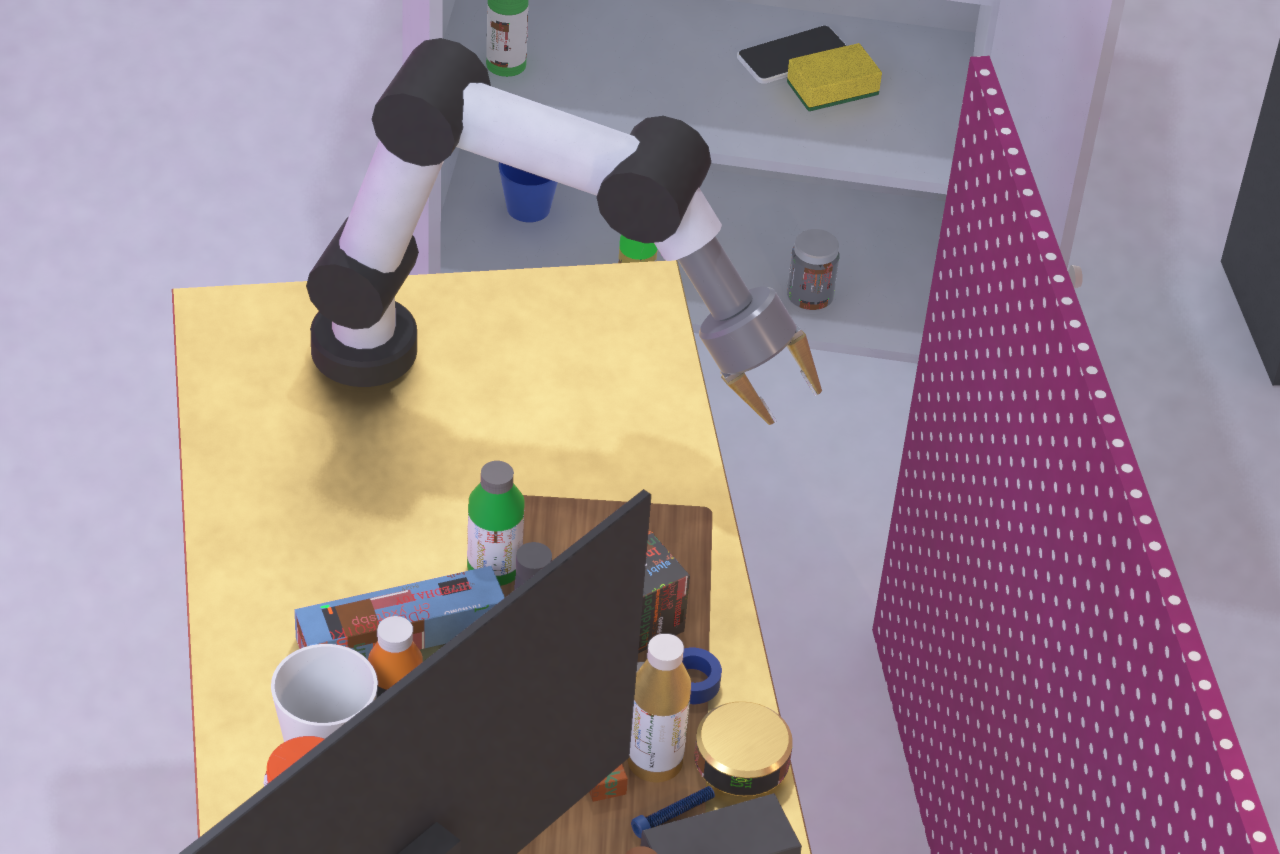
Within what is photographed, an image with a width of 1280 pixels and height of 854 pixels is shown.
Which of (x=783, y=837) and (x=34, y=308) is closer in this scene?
(x=783, y=837)

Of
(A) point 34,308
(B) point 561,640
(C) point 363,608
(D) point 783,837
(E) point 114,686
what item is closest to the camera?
(B) point 561,640

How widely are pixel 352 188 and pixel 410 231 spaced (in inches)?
51.93

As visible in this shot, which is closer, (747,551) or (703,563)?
(703,563)

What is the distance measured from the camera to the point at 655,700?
97.98 inches

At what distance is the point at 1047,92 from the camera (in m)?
3.280

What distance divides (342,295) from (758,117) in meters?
1.055

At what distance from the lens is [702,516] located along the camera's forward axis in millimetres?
2794

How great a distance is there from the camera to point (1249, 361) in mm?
3926

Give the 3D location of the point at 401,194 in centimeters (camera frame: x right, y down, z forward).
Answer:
(-22.2, -21.7, 271.8)

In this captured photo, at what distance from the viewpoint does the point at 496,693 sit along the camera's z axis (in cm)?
214.6

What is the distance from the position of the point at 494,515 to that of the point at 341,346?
12.73 inches

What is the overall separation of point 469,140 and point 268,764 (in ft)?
2.021

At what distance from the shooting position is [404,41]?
3584 mm

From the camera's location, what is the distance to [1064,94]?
3214 mm

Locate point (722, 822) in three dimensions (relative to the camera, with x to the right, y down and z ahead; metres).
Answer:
(0.070, 0.336, 2.477)

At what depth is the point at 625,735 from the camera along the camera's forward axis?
237.0cm
